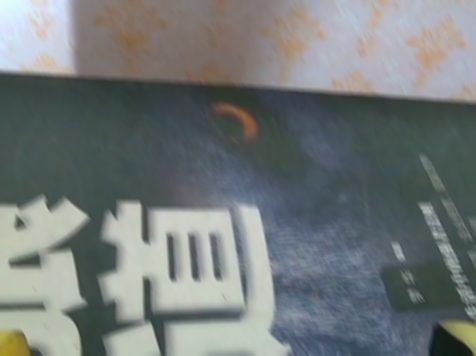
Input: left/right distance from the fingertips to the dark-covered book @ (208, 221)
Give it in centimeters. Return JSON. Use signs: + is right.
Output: {"right_cm": -0.8}
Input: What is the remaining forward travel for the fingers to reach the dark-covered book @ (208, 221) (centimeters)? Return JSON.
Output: {"result_cm": 5.5}
